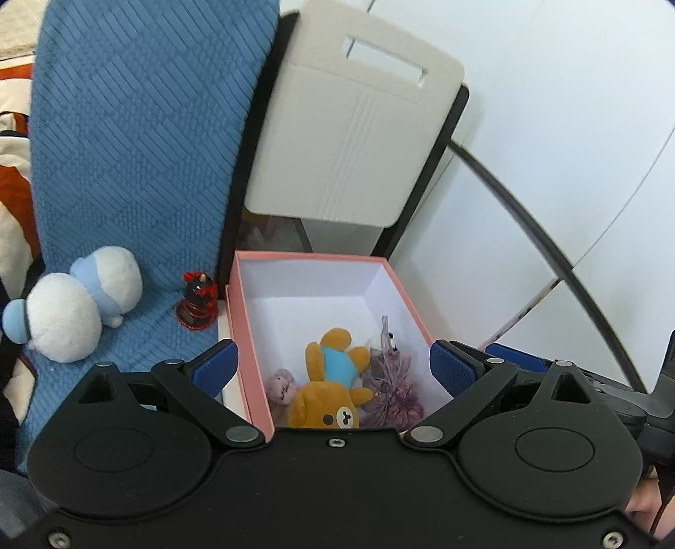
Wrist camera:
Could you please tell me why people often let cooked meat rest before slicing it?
Resting helps the meat keep its juices when it is cut.
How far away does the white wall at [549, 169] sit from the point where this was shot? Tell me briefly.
Roughly 41.7 cm from the viewpoint.
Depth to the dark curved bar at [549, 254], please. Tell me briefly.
Maybe 43.0 cm.
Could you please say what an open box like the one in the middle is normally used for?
It is normally used for storing or carrying things.
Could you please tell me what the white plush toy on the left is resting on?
A blue textured fabric.
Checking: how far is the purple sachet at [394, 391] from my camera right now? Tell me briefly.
48.5 cm from the camera.
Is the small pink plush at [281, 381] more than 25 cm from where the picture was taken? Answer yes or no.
Yes
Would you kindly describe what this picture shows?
A dark gripper is in front of an open pink-edged box holding a brown bear plush and other small items, with a white and light blue plush and a small red and black object on blue fabric to the left.
